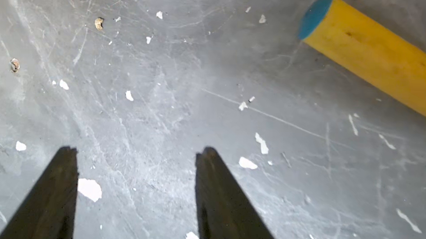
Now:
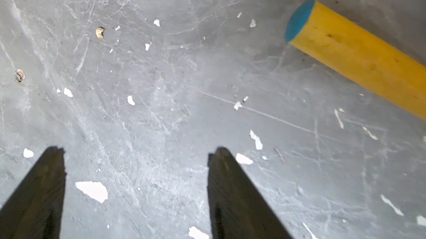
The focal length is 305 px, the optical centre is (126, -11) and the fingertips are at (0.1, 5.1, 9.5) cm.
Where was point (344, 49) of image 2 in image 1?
[365, 49]
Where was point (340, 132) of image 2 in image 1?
[354, 139]
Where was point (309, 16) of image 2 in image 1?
[327, 12]
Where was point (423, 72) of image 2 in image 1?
out of view
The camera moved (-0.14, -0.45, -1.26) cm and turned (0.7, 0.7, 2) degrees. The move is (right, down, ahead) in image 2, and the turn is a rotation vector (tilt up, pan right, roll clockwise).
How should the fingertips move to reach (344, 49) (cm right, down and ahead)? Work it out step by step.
Match in image 1: (365, 49)
Lens distortion: small
With the camera's turn undone = (365, 49) rotated by (-0.7, -0.7, -2) degrees = (362, 44)
Parallax in x = 362 - 344 = 18 px
Pixels from centre = 362 - 126 = 236 px
Depth = (focal length * move right - pixels from centre * move ahead) / parallax = (305 * (-0.14) - 236 * (-1.26)) / 18 = (-42.7 - (-297.36)) / 18 = 254.66 / 18 = 14.1 cm
Right of the camera: about 10.1 cm
Down from the camera: about 2.6 cm
Offset = (right, down, depth) - fingertips = (10.1, 2.6, 14.1) - (0.1, 5.1, 9.5) = (10.0, -2.5, 4.6) cm
Between the fingers? no
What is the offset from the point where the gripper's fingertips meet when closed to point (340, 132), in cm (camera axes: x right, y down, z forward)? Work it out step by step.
Match in image 1: (354, 139)
Lens distortion: small
With the camera's turn undone = (354, 139) rotated by (-0.7, -0.7, -2) degrees = (355, 134)
Parallax in x = 355 - 340 = 15 px
Pixels from centre = 355 - 126 = 229 px
Depth = (focal length * move right - pixels from centre * move ahead) / parallax = (305 * (-0.14) - 229 * (-1.26)) / 15 = (-42.7 - (-288.54)) / 15 = 245.84 / 15 = 16.4 cm
Right of the camera: about 11.5 cm
Down from the camera: about 7.2 cm
Offset = (right, down, depth) - fingertips = (11.5, 7.2, 16.4) - (0.1, 5.1, 9.5) = (11.4, 2.1, 6.9) cm
Between the fingers? no
